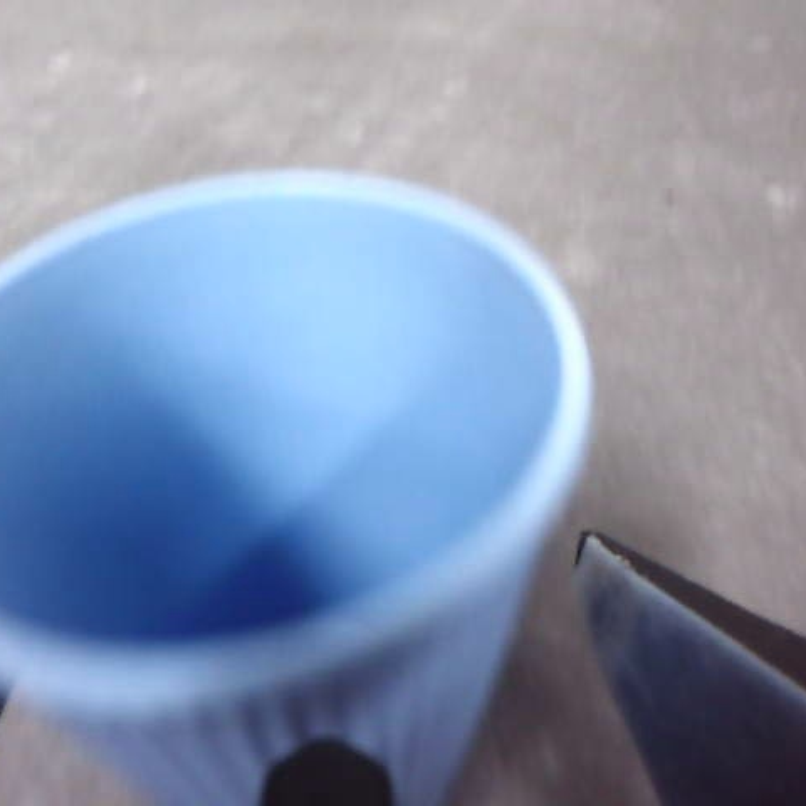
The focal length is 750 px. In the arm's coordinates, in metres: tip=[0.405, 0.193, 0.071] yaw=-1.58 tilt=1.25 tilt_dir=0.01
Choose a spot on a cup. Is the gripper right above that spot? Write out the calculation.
Cup: at (219, 477)
Where the gripper would land: (324, 638)
Error right in the image ≈ -0.017 m
Error up in the image ≈ 0.014 m
Image right, in the arm's axes = (cos(yaw), sin(yaw)) = (cos(-1.58), sin(-1.58)) = (-0.009, -1.000)
Image up, in the arm's axes = (-sin(yaw), cos(yaw)) = (1.000, -0.009)
Move = error right × image right + error up × image up = -0.017 × (-0.009, -1.000) + 0.014 × (1.000, -0.009) = (0.014, 0.017) m
New position = tip + move = (0.405, 0.193) + (0.014, 0.017) = (0.419, 0.210) m
Distance to move = √(0.014² + 0.017²) = 0.022 m
Lined up (within 0.02 m)? 0.022 ≥ 0.02, so no
